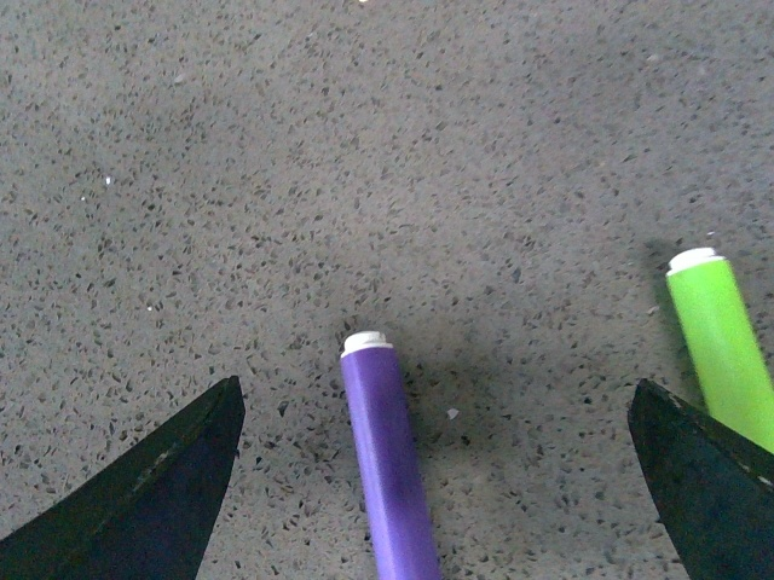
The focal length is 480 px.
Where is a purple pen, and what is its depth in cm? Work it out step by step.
Location: (399, 518)
Opposite edges: (359, 463), (415, 453)
Size in the image = √((415 - 359)² + (463 - 453)²) = 57 px
True size ≈ 1.5 cm
Distance = focal length × true size / size in the image = 480 × 1.5 / 57 = 12.6 cm
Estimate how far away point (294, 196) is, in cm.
16.2
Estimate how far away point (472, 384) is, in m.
0.14
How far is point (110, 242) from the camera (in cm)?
16.3
